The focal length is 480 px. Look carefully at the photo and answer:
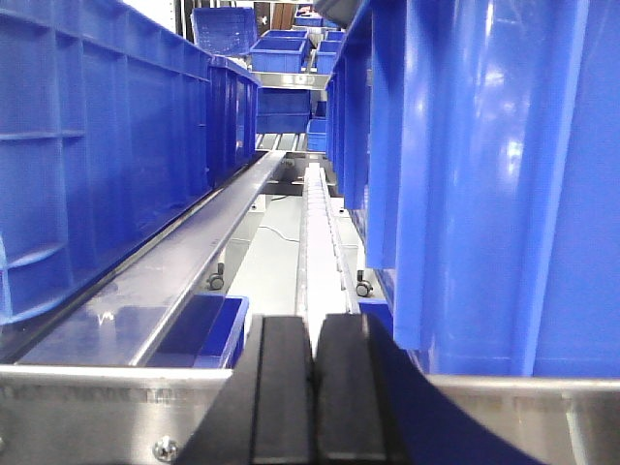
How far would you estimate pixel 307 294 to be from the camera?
32.3 centimetres

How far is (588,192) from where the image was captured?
0.566ft

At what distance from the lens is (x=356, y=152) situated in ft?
1.615

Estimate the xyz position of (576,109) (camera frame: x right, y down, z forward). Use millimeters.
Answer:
(91, -36, 164)

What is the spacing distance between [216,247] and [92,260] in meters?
0.103

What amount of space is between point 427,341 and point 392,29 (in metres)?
0.160

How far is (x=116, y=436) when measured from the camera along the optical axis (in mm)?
195

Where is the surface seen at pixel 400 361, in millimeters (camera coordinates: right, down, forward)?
(17, 27, 90)

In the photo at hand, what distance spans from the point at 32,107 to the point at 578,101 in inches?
9.13

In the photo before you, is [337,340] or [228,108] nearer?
[337,340]

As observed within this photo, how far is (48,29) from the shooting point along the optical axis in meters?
0.232

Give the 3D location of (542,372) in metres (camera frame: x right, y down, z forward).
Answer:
(0.092, 0.062, 0.191)

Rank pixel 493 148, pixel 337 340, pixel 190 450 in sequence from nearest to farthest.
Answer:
pixel 190 450
pixel 337 340
pixel 493 148

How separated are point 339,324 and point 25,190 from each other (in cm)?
19.4

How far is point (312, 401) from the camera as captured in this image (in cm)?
8.0

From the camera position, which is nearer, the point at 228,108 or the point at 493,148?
the point at 493,148

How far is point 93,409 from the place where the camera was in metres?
0.200

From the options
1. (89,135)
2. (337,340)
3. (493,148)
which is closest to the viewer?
(337,340)

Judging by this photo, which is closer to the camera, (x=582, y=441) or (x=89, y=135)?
(x=582, y=441)

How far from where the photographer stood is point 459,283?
0.184 metres

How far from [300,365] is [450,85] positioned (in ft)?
0.420

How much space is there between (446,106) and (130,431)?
0.180 metres

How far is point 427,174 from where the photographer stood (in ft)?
0.661
